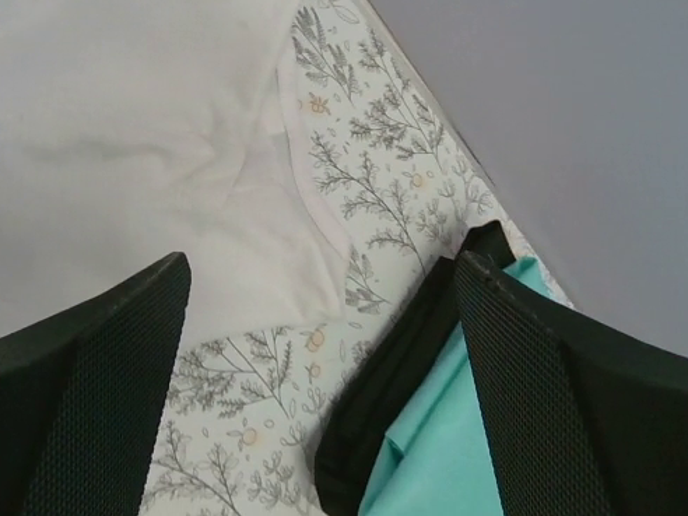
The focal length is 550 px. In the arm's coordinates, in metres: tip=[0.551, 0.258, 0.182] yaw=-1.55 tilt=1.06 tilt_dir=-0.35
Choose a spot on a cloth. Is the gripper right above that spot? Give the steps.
Cloth: at (432, 473)
Where the gripper would land: (147, 249)
Error right in the image ≈ 0.148 m
Error up in the image ≈ -0.128 m
Image right, in the arm's axes = (cos(yaw), sin(yaw)) = (cos(-1.55), sin(-1.55)) = (0.021, -1.000)
Image up, in the arm's axes = (-sin(yaw), cos(yaw)) = (1.000, 0.021)
Move = error right × image right + error up × image up = 0.148 × (0.021, -1.000) + (-0.128) × (1.000, 0.021) = (-0.125, -0.151) m
New position = tip + move = (0.551, 0.258) + (-0.125, -0.151) = (0.426, 0.107) m
Length of the move = √((-0.125)² + (-0.151)²) = 0.196 m
Lined up (within 0.02 m)? 0.196 ≥ 0.02, so no
